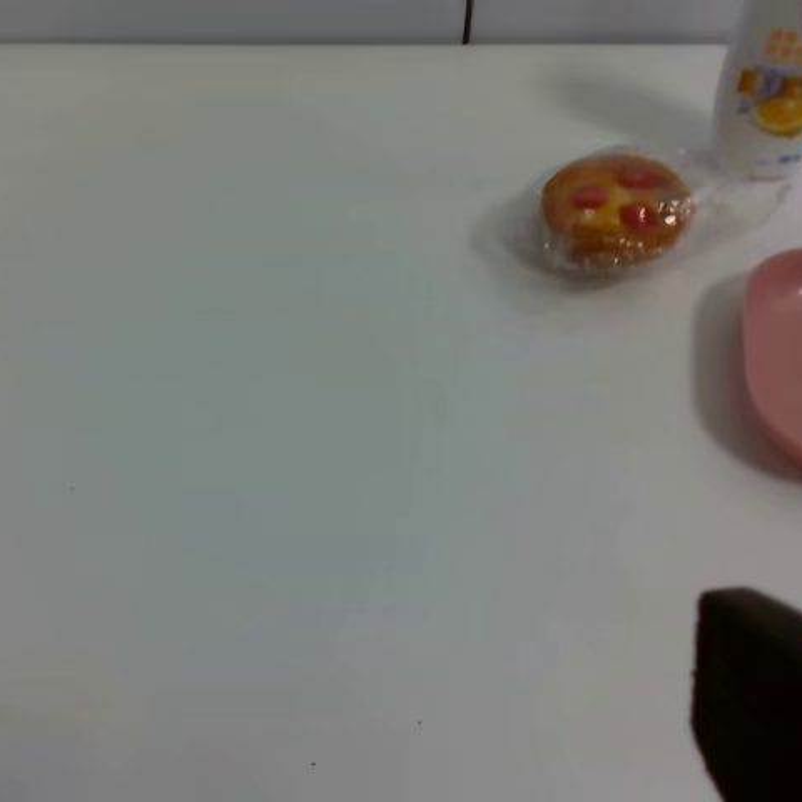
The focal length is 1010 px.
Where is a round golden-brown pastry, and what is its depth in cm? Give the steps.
Pixel: (617, 209)
Edge pixels: (549, 234), (682, 184)
Span in pixels = √((682 - 549)² + (234 - 184)²) = 142 px
Physical span ≈ 7.1 cm
Depth = focal length · physical span / span in pixels = 1010 · 7.1 / 142 = 50.5 cm
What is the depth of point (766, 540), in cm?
41.1
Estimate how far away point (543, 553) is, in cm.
40.8
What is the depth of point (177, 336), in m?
0.491
